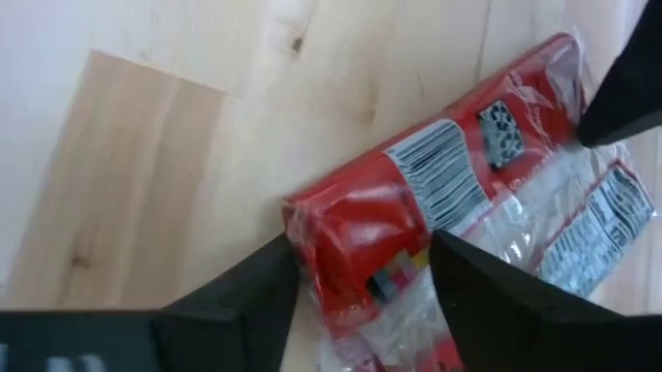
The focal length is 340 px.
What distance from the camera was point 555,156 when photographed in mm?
132

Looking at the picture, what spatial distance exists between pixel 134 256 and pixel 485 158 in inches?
4.28

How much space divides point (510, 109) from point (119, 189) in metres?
0.126

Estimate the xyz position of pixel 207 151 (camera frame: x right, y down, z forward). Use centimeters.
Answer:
(-3.4, -1.0, 9.1)

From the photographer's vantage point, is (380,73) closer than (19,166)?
No

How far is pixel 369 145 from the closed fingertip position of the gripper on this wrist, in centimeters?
3.3

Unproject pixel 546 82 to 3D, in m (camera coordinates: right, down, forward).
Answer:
(0.084, -0.042, 0.133)

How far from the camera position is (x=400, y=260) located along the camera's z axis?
0.097 m

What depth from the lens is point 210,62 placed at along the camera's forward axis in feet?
0.303

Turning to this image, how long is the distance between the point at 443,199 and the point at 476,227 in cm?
1.8

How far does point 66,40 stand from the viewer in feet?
0.262

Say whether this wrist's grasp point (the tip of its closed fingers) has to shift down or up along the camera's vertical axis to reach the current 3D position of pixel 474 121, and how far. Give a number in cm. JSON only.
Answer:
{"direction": "up", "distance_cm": 4.1}

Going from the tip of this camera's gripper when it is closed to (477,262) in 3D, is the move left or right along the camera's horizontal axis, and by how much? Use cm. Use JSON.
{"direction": "right", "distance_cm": 2.4}

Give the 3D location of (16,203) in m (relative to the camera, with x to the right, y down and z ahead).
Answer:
(-0.071, 0.003, 0.075)

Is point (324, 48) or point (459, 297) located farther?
point (324, 48)

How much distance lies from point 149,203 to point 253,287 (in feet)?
0.125

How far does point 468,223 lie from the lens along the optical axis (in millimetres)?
108

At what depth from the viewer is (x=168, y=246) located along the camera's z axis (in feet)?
0.283

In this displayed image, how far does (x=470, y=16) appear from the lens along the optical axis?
13.1 cm

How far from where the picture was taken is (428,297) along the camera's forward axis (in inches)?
4.03

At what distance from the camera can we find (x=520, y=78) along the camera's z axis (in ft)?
0.412

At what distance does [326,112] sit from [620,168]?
0.138 m

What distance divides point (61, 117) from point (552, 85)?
0.164 m

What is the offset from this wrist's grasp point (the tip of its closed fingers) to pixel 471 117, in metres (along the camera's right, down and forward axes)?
(0.035, -0.042, 0.002)

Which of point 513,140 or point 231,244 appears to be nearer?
point 231,244
